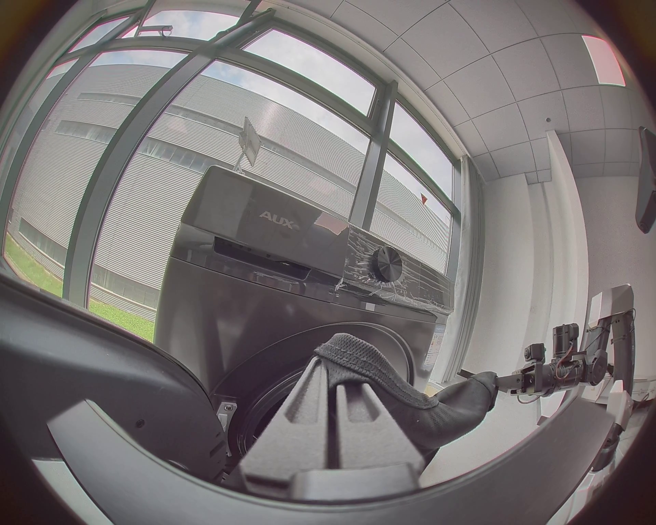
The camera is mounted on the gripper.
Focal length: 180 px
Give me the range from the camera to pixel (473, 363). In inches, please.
approximately 64.2 in
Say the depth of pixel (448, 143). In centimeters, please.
approximately 178.0 cm
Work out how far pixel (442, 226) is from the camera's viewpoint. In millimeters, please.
approximately 1797 mm
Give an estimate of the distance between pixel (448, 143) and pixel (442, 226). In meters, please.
approximately 1.198 m
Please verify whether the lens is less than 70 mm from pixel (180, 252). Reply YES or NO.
NO
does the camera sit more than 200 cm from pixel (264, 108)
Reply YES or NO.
NO
